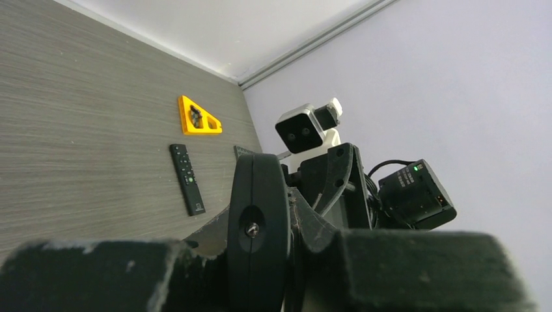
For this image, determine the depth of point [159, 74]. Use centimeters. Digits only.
63.4
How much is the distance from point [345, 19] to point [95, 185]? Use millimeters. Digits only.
790
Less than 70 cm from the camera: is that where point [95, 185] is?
Yes.
